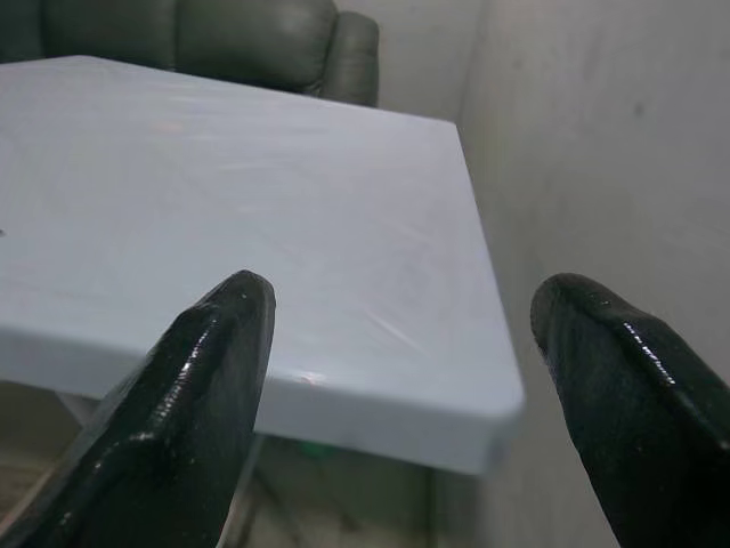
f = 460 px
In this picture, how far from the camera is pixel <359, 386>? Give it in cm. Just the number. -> 20.1
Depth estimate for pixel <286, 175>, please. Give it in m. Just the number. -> 0.437
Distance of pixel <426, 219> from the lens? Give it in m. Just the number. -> 0.381
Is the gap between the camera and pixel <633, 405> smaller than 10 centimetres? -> Yes.
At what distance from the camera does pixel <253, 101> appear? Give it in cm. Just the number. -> 74.3
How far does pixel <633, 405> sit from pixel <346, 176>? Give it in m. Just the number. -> 0.407
